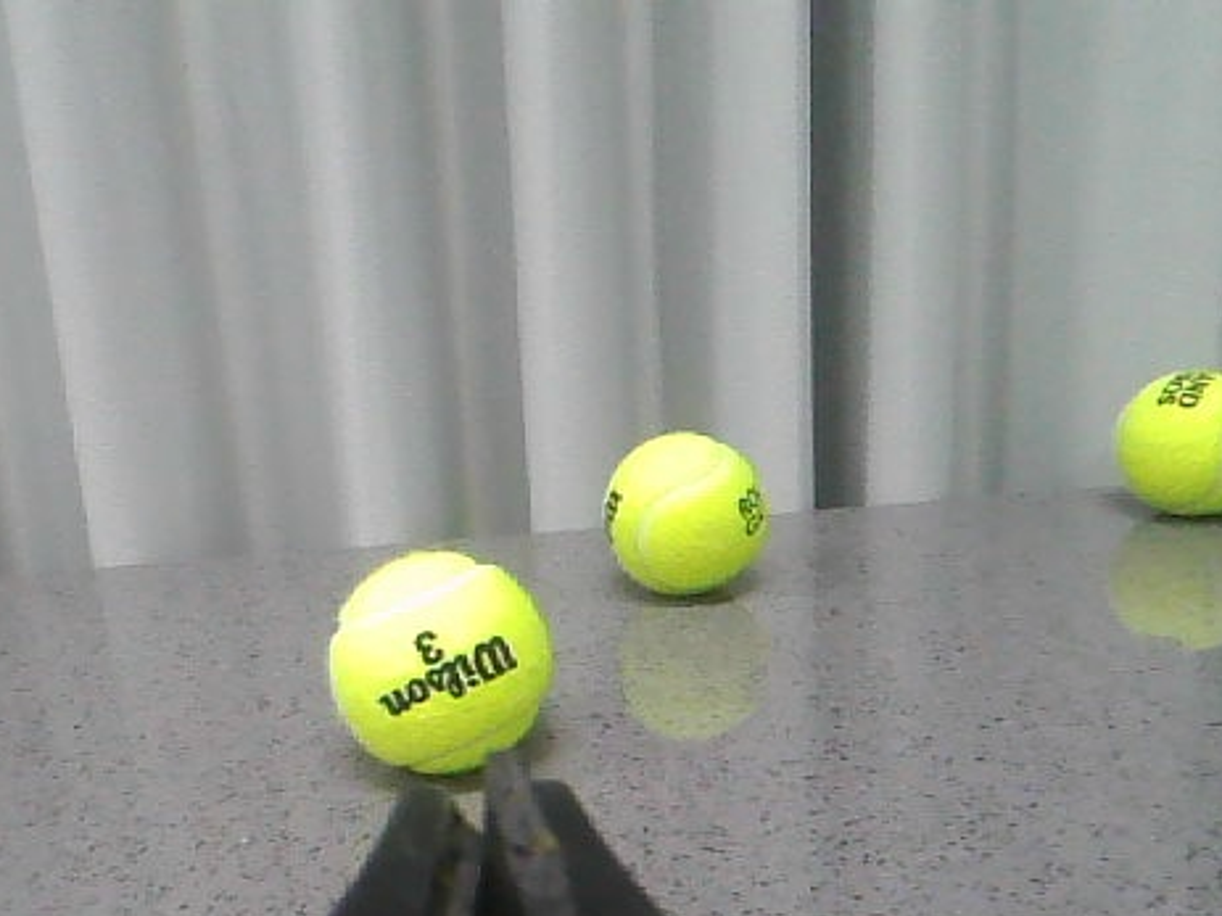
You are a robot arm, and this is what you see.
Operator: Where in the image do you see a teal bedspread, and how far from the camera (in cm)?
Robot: I can't tell, because I don't see any teal bedspread.
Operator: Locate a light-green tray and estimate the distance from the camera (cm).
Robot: I don't see any light-green tray in this image.
